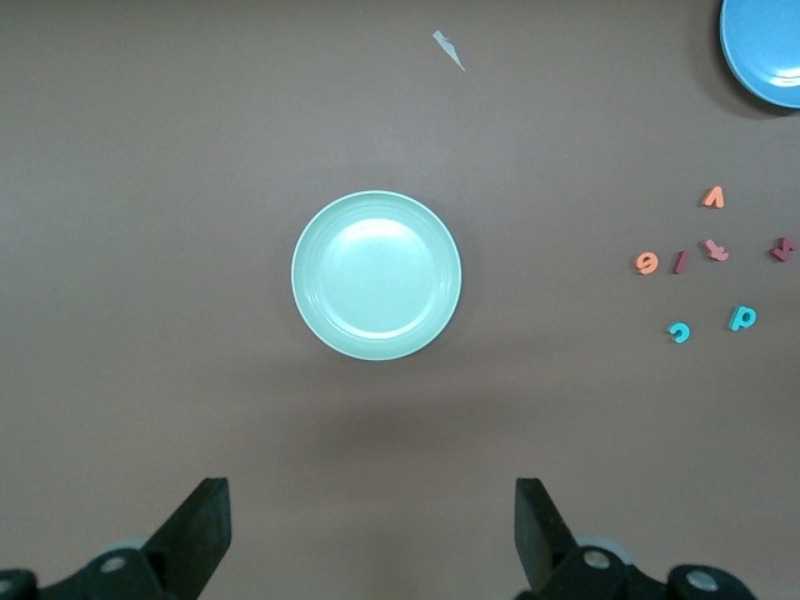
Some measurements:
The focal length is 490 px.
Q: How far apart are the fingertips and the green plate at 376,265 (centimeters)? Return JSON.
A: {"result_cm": 43.0}
